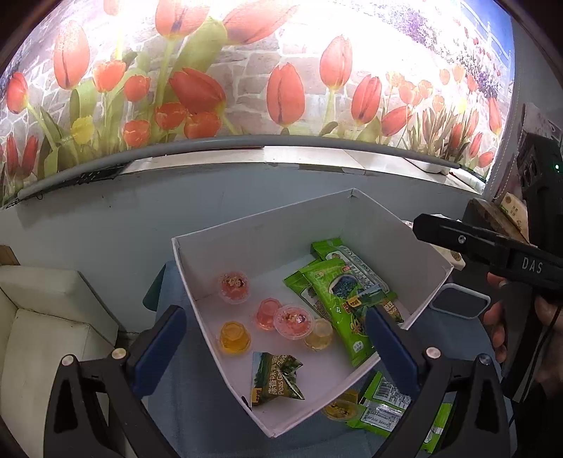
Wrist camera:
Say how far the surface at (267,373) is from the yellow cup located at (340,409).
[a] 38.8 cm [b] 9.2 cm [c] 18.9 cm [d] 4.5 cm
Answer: b
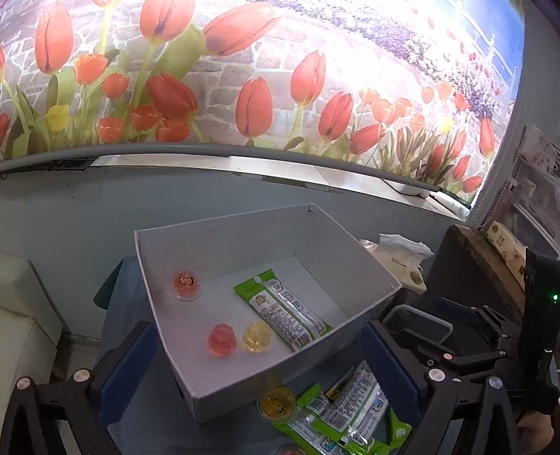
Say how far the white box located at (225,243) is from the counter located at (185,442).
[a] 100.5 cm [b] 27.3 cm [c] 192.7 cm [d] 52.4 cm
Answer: b
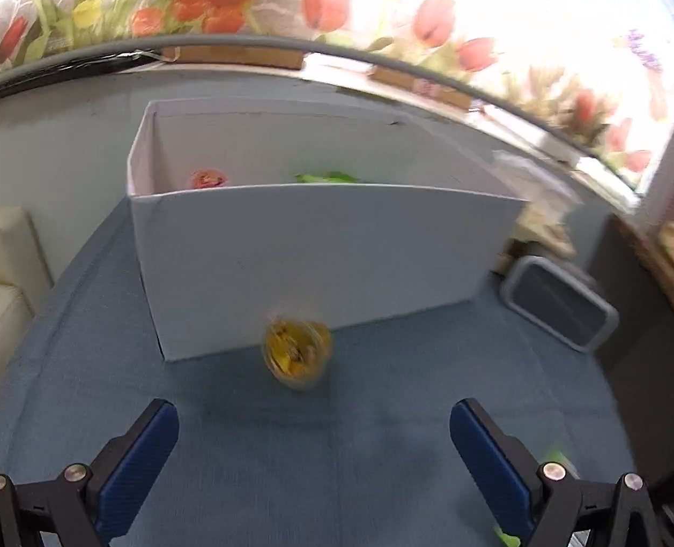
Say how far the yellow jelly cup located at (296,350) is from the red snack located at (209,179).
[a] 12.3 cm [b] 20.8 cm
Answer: b
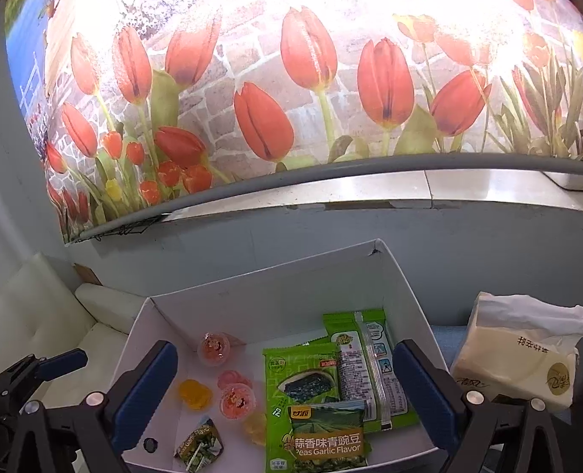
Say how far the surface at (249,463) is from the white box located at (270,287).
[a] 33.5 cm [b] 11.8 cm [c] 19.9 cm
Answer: c
